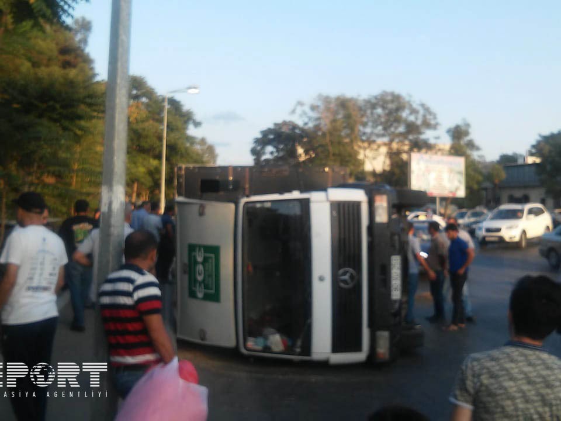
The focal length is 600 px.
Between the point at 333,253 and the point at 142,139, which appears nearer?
the point at 333,253

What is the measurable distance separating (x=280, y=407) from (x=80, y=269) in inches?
171

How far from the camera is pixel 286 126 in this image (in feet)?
120

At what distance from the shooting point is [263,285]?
706cm

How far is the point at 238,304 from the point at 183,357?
1.38 m

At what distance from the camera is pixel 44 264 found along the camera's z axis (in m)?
4.38

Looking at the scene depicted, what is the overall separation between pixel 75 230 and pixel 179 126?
22701 mm

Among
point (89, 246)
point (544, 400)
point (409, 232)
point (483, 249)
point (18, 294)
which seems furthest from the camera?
point (483, 249)

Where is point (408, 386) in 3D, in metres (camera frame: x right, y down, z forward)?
(1.41, 1.94, 6.52)

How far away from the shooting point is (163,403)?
9.16 feet

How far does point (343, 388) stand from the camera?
21.1 ft

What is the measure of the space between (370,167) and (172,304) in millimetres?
30962

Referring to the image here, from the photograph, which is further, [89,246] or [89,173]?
[89,173]

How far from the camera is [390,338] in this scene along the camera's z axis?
685cm

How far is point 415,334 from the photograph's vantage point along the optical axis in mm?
7289

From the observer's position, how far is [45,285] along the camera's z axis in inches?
173

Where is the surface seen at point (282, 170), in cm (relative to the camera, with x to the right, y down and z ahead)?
(3, -58, 858)

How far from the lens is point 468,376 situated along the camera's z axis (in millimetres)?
2281

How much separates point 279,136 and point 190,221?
92.3 ft

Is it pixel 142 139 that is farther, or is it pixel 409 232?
pixel 142 139

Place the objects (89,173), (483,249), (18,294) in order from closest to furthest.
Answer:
(18,294) < (89,173) < (483,249)

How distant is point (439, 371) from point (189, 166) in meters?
4.40

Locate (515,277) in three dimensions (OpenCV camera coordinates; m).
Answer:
(6.37, 1.82, 15.90)
